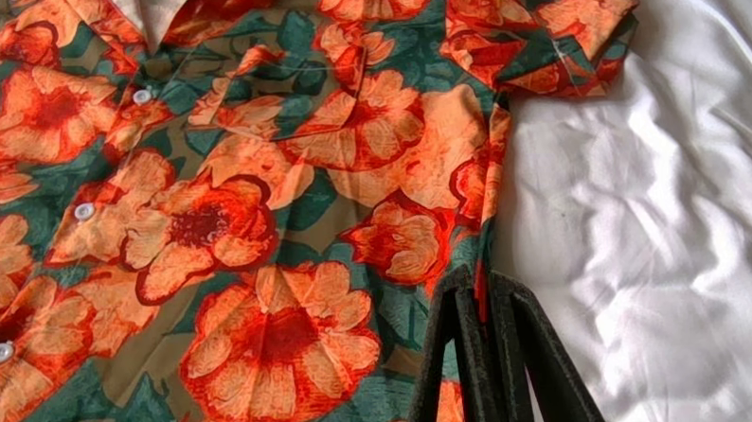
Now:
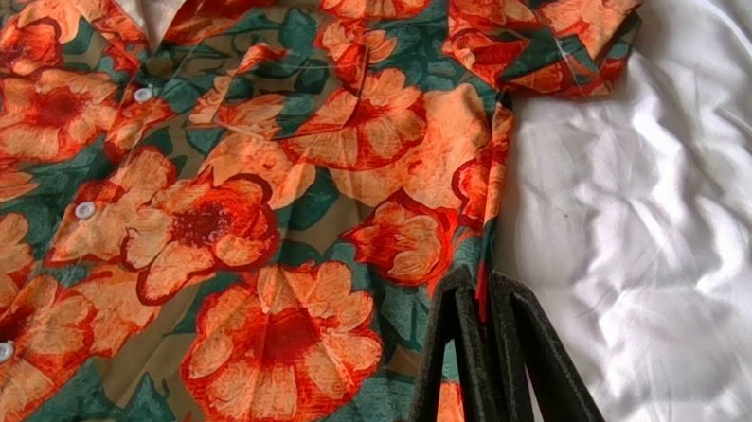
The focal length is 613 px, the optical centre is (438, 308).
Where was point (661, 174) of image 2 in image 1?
[657, 174]
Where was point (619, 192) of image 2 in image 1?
[616, 192]
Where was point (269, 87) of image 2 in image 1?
[267, 89]
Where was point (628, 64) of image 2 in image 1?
[624, 65]
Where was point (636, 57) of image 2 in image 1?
[633, 57]
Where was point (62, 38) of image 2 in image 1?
[60, 42]
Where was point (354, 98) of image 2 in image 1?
[352, 99]
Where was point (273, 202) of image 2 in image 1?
[271, 203]
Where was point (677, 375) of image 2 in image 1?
[674, 373]
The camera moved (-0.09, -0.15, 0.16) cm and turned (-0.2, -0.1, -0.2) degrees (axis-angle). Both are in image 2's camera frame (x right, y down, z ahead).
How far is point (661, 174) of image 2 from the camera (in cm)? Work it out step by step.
Match in image 1: (657, 174)
Lens distortion: small
Without the rotation = (657, 174) rotated by (0.2, 0.1, 0.2) degrees = (659, 172)
Shift in x = 659 - 661 = -2 px, too small to triangulate
Depth ≈ 37.1 cm
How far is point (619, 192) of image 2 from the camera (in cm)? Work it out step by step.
Match in image 1: (616, 192)
Lens distortion: small
Without the rotation = (616, 192) rotated by (0.2, 0.1, 0.2) degrees = (618, 190)
Shift in y = 190 - 192 = -2 px, too small to triangulate
Depth ≈ 36.7 cm
